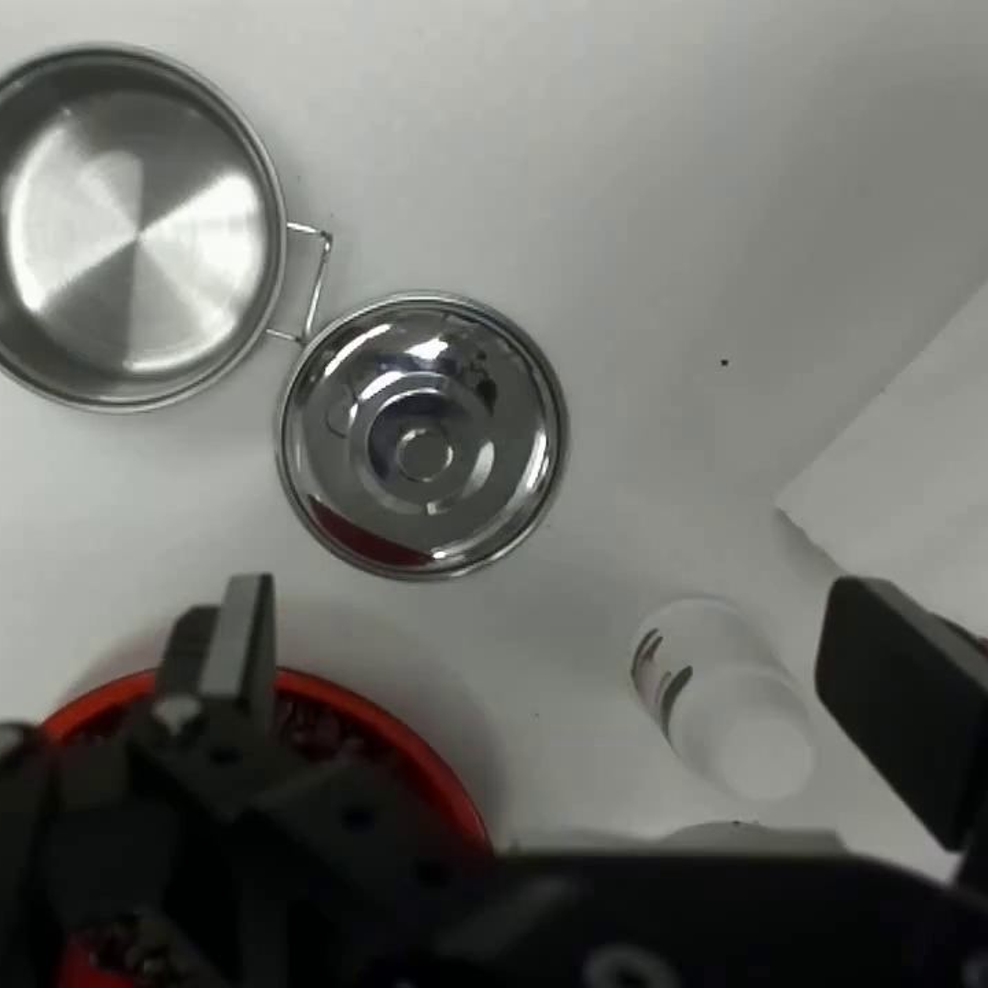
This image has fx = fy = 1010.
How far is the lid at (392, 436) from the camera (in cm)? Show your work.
True size ≈ 9.3 cm
Endpoints: (277, 436), (564, 436)
Size in the image = 564 − 277 = 287 px
Distance = focal length × true size / size in the image = 1010 × 9.3 / 287 = 32.7 cm
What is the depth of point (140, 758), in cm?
11.0
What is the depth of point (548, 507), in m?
0.330
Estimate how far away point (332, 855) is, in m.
0.086
